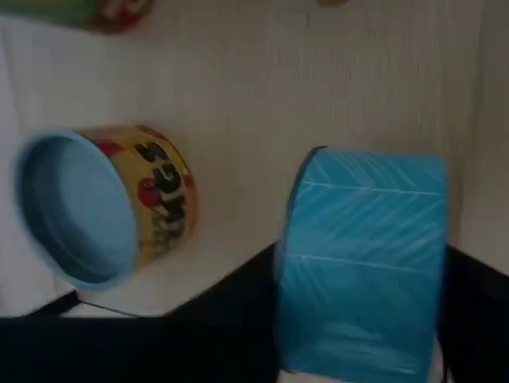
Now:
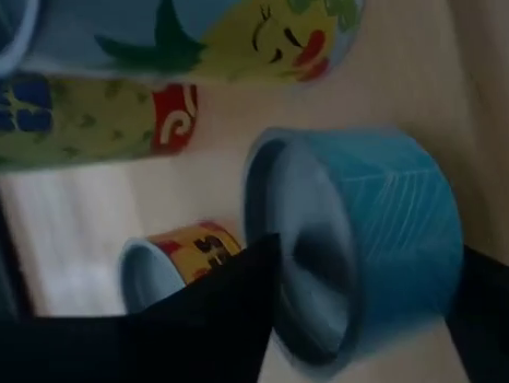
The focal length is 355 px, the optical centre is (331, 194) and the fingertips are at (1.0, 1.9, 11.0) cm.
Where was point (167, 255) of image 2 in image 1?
[107, 156]
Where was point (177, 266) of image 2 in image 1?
[118, 169]
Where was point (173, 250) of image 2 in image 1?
[113, 151]
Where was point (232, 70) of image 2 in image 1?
out of view
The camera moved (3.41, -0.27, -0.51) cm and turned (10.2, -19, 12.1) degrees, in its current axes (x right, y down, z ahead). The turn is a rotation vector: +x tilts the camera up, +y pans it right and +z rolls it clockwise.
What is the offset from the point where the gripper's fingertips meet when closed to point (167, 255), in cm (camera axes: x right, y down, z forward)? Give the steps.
Same point in image 1: (107, 156)
Lens distortion: small
Corrected for the turn = (107, 156) rotated by (-10.2, 19, -12.1) degrees = (250, 251)
Parallax in x = 250 − 167 = 83 px
Pixels from centre = 250 − 331 = -81 px
Depth = (focal length × move right − pixels from centre × move ahead) / parallax = (355 × 3.41 − (-81) × (-0.51)) / 83 = (1210.55 − 41.31) / 83 = 1169.24 / 83 = 14.1 cm
Right of the camera = (x − centre x) × depth / focal length = (167 − 331) × 14.1 / 355 = -6.5 cm
Down from the camera = (y − centre y) × depth / focal length = (255 − 194) × 14.1 / 355 = 2.4 cm
From the fingertips = (right, down, depth) − fingertips = (-6.5, 2.4, 14.1) − (1.0, 1.9, 11.0) = (-7.5, 0.5, 3.1) cm
Would closing now pinch that exact spot? no
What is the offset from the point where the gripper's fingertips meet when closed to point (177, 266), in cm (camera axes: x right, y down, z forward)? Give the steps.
Same point in image 1: (118, 169)
Lens distortion: small
Corrected for the turn = (118, 169) rotated by (-10.2, 19, -12.1) degrees = (260, 260)
Parallax in x = 260 − 177 = 83 px
Pixels from centre = 260 − 331 = -71 px
Depth = (focal length × move right − pixels from centre × move ahead) / parallax = (355 × 3.41 − (-71) × (-0.51)) / 83 = (1210.55 − 36.21) / 83 = 1174.34 / 83 = 14.1 cm
Right of the camera = (x − centre x) × depth / focal length = (177 − 331) × 14.1 / 355 = -6.1 cm
Down from the camera = (y − centre y) × depth / focal length = (266 − 194) × 14.1 / 355 = 2.9 cm
From the fingertips = (right, down, depth) − fingertips = (-6.1, 2.9, 14.1) − (1.0, 1.9, 11.0) = (-7.1, 1.0, 3.1) cm
Would closing now pinch that exact spot? no
